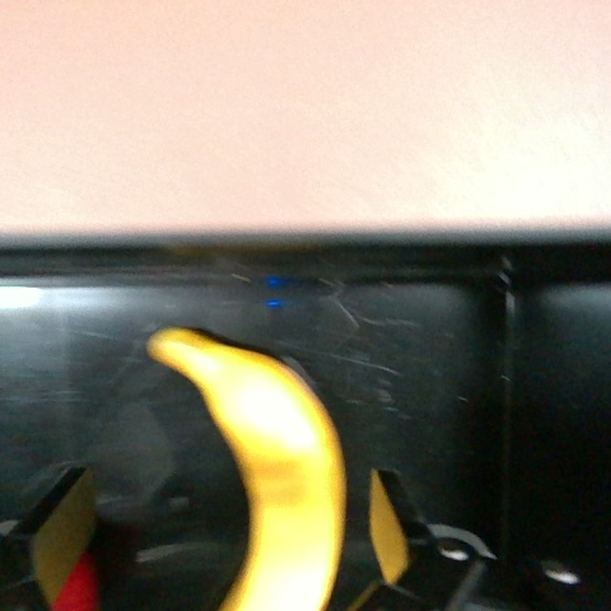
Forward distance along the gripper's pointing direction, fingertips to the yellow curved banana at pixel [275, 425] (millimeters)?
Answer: 34
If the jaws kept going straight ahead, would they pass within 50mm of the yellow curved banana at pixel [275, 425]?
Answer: Yes
